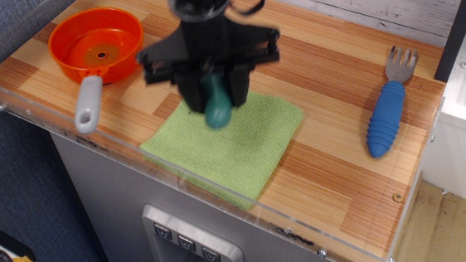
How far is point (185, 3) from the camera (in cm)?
31.8
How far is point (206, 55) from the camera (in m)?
0.350
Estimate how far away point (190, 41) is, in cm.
33.8
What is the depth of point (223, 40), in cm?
34.3
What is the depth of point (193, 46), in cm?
34.3
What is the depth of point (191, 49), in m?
0.344
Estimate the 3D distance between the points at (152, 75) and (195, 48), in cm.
4.5
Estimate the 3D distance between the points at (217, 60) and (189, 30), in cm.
4.8
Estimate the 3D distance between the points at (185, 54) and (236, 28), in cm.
4.2
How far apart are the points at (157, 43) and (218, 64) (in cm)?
4.6
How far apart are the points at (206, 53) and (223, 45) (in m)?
0.013
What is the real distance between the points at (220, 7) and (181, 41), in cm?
5.8
